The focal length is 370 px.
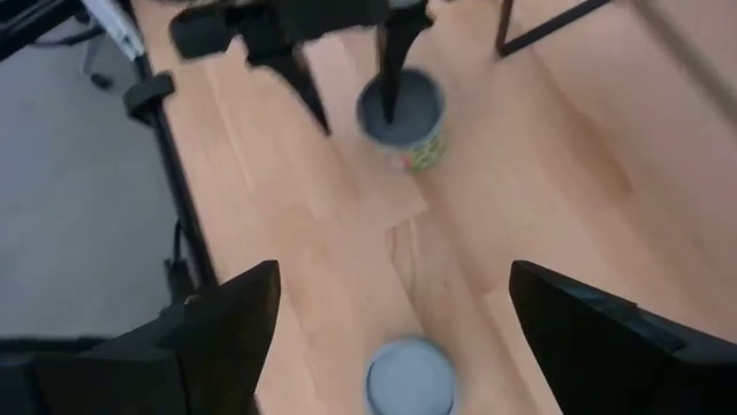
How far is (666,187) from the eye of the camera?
0.265m

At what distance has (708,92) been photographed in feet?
0.890

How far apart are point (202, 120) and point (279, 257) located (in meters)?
0.168

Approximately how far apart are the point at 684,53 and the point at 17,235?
205.3cm

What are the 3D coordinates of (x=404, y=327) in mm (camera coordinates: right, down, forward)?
(30, 90, 286)

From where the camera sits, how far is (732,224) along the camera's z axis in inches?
9.85

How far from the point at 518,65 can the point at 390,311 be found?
228 millimetres

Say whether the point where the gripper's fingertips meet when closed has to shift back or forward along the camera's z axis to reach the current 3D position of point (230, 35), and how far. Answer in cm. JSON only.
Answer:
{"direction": "forward", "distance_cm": 9.3}

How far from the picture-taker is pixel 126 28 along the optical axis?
0.405m

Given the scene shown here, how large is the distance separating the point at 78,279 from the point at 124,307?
249 mm

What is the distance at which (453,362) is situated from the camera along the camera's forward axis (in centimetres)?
27.3

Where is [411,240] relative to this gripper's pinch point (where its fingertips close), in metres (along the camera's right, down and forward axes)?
(0.026, 0.006, 0.190)

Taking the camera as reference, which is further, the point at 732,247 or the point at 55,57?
the point at 55,57

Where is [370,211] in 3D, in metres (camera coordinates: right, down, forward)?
(0.003, 0.001, 0.313)

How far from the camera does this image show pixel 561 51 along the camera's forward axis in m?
0.304

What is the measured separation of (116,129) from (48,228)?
18.49 inches

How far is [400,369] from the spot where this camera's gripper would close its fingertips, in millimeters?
173

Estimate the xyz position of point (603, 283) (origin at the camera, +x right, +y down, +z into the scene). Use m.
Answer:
(0.168, 0.051, 0.261)

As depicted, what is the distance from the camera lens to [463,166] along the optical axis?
0.992ft

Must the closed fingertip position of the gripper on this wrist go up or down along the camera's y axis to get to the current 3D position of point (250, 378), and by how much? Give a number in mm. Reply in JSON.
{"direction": "down", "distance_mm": 20}

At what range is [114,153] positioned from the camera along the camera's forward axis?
4.782ft

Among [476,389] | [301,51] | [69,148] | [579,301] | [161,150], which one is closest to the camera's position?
[579,301]

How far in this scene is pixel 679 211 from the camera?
0.851ft

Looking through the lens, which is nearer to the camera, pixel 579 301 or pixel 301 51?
pixel 579 301

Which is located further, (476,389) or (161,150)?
(161,150)

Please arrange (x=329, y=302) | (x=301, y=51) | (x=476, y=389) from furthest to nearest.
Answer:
(x=329, y=302)
(x=476, y=389)
(x=301, y=51)

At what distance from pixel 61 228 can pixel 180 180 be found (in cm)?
147.5
